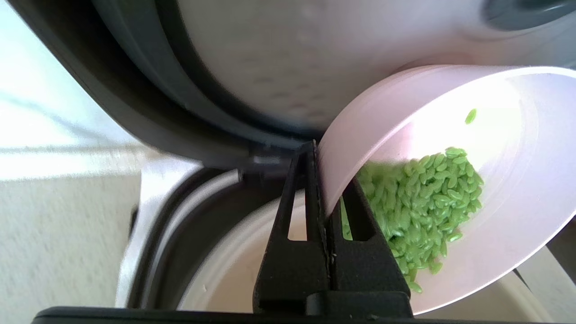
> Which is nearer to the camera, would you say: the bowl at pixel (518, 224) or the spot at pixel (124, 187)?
The bowl at pixel (518, 224).
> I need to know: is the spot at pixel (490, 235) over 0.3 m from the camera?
No.
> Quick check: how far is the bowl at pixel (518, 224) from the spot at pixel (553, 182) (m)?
Around 0.026 m.
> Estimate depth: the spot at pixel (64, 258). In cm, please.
Around 31.7 cm.
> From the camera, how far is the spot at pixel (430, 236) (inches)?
Around 6.5 in.
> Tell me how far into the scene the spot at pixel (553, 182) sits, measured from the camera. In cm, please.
Around 13.6 cm.
